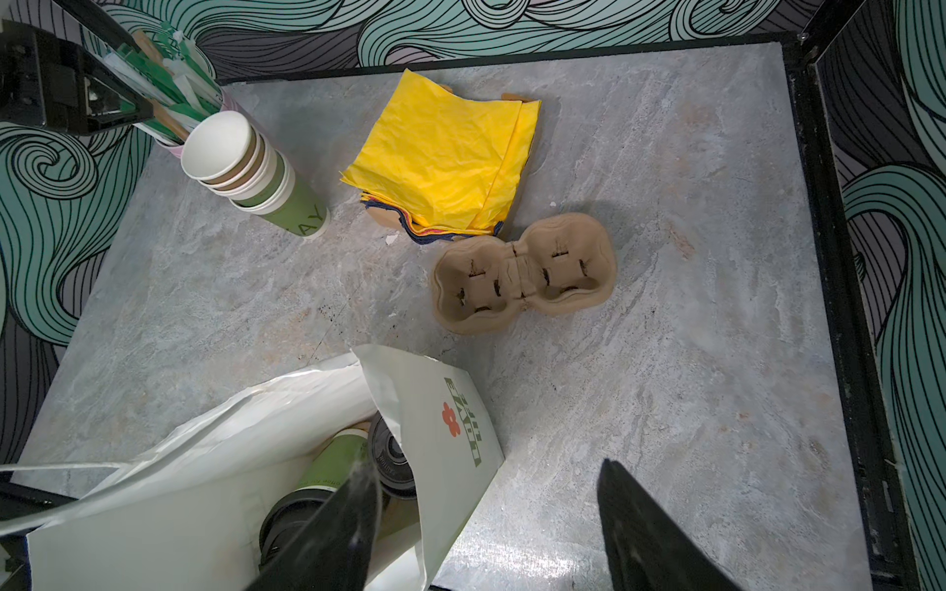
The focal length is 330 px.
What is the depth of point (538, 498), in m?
0.38
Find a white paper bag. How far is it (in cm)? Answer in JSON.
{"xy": [162, 530], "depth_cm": 23.3}
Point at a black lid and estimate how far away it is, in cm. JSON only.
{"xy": [395, 475], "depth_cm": 29.1}
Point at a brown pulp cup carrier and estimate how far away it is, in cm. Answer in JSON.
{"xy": [553, 272], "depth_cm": 42.5}
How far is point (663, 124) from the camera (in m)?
0.49
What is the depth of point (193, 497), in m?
0.26
